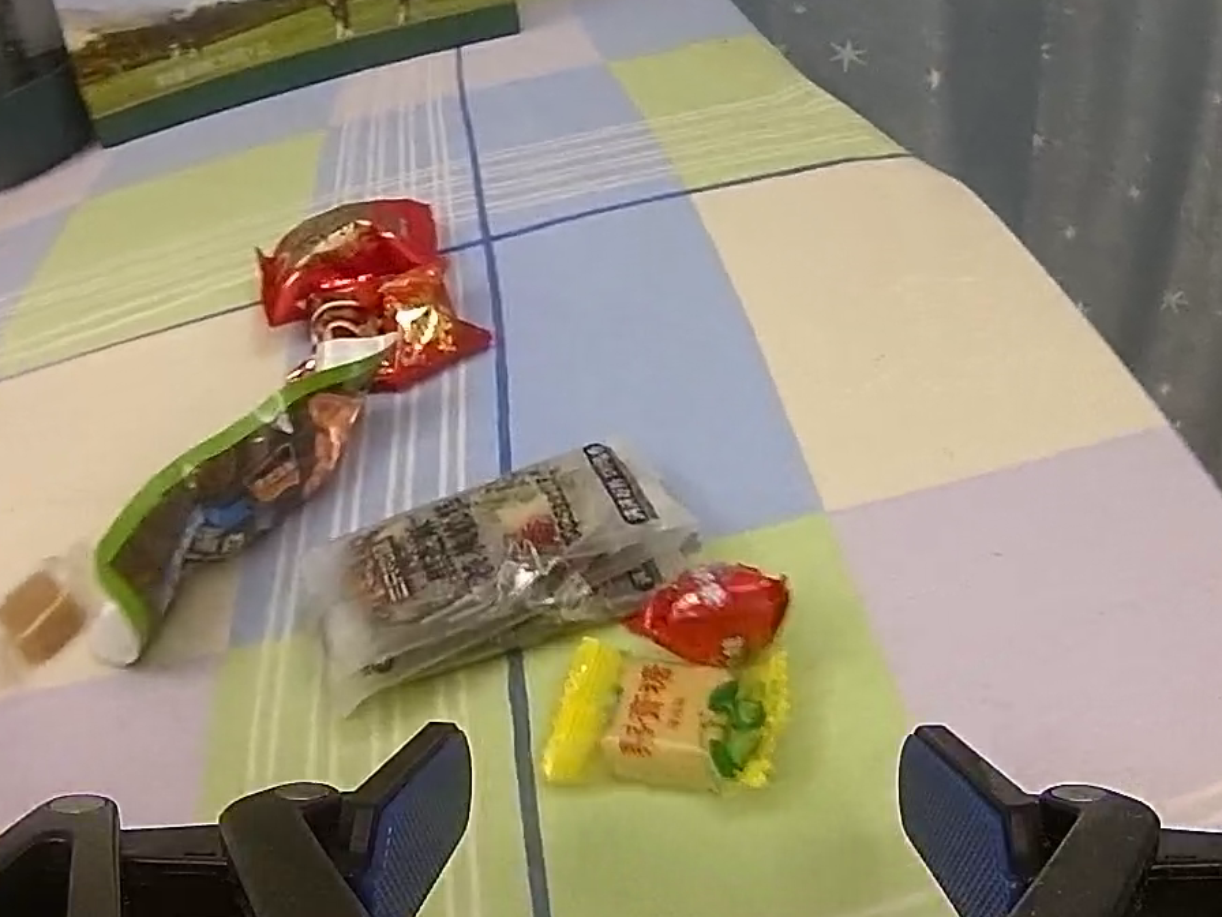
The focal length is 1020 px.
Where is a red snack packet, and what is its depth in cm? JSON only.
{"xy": [720, 613], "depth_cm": 19.5}
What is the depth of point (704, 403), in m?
0.278
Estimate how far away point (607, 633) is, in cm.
22.1
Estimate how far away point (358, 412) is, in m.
0.273
